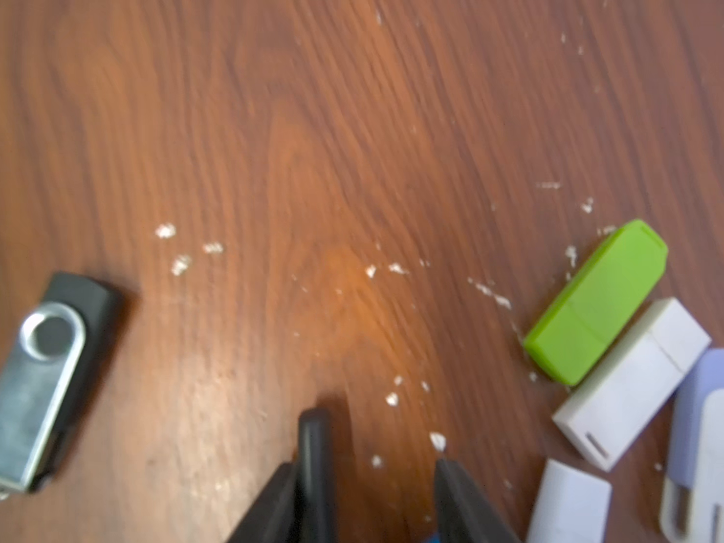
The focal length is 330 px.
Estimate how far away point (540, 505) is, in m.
0.100
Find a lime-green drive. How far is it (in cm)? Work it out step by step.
Pixel: (600, 300)
Endpoints: (543, 370), (655, 232)
Apparent size = √((655 - 543)² + (370 - 232)²) = 178 px
True size ≈ 5.9 cm
Distance from the camera = focal length · true size / apparent size = 330 · 5.9 / 178 = 10.9 cm
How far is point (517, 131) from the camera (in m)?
0.120
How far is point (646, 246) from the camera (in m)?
0.108
